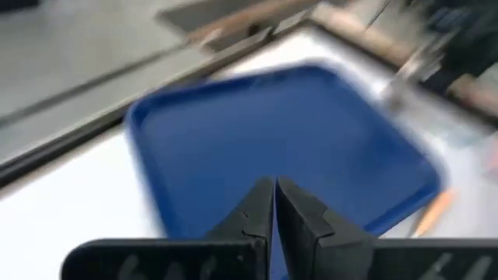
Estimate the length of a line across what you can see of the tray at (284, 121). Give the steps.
Real span: about 48.1 cm
Edges: (136, 152), (415, 149)
Apparent span = sqrt((415 - 136)^2 + (152 - 149)^2) = 279 px
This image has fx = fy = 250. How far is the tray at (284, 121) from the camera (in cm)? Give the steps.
Distance = focal length * real span / apparent span = 250 * 48.1 / 279 = 43.1 cm
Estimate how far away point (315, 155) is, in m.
0.422
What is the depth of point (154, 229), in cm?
31.8
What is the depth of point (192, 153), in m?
0.393
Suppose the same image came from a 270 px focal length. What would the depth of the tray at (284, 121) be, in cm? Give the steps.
Distance = focal length * real span / apparent span = 270 * 48.1 / 279 = 46.5 cm
